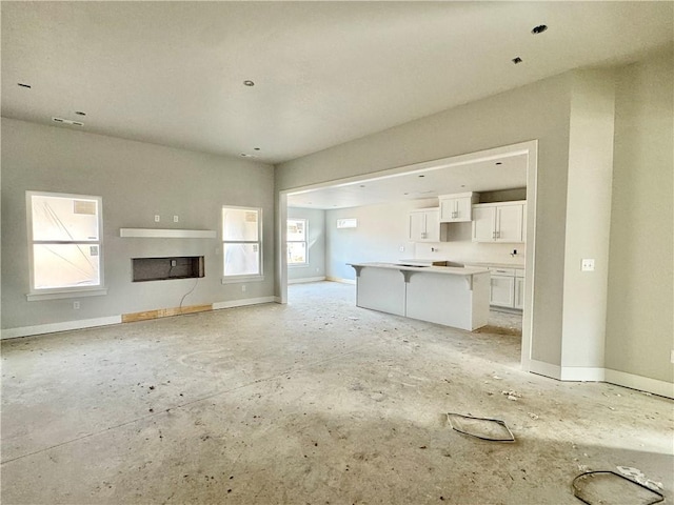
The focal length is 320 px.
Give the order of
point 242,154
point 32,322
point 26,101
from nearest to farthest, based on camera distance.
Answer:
point 26,101
point 32,322
point 242,154

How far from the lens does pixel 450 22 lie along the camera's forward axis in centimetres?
240

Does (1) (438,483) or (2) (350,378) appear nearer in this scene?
(1) (438,483)

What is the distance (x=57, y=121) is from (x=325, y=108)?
3.76 m

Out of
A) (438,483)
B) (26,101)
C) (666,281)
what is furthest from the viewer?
(26,101)

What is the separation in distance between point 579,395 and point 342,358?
2.30 m

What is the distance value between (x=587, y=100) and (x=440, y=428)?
3299 millimetres

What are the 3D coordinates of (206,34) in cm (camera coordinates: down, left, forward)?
(-172, 102, 253)

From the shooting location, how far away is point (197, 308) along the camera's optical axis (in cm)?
616

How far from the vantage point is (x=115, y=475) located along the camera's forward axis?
188cm

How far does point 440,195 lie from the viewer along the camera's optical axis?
7.90m

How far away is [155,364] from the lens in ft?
11.7

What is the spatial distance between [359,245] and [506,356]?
7045 mm

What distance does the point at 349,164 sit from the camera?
17.5 ft

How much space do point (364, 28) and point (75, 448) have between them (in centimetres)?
360

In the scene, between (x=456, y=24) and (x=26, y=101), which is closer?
(x=456, y=24)

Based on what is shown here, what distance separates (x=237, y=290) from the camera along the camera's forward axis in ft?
22.0

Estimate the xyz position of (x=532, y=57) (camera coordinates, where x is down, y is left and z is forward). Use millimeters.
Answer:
(-1736, -1736, 2861)

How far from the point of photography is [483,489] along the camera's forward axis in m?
1.78

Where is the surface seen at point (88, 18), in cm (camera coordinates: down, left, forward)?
(-172, 182, 237)

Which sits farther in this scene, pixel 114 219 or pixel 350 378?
pixel 114 219

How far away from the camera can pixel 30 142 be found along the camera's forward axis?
450 cm

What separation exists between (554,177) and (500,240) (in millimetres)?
3972
